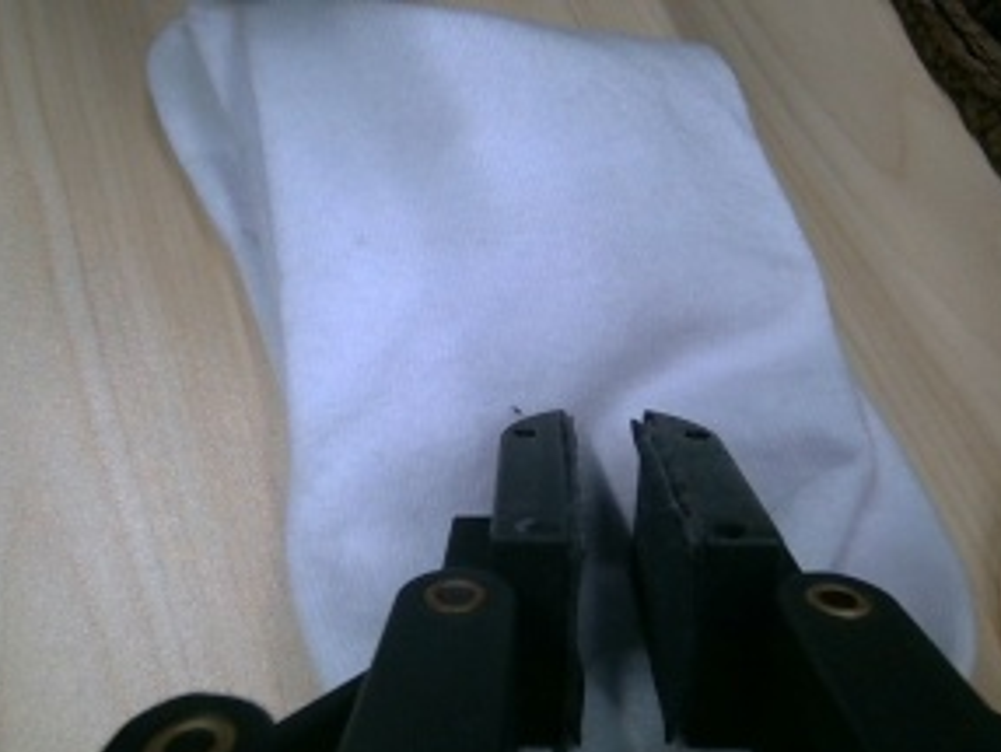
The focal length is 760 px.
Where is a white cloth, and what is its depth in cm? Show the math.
Position in the image: (495, 201)
Edge pixels: (291, 471), (827, 322)
Span in pixels = sqrt((827 - 291)^2 + (471 - 322)^2) = 556 px
Real span: about 7.2 cm
Depth = focal length * real span / span in pixels = 760 * 7.2 / 556 = 9.8 cm
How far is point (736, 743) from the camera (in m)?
0.072
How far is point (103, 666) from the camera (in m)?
0.109
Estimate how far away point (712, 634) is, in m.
0.069
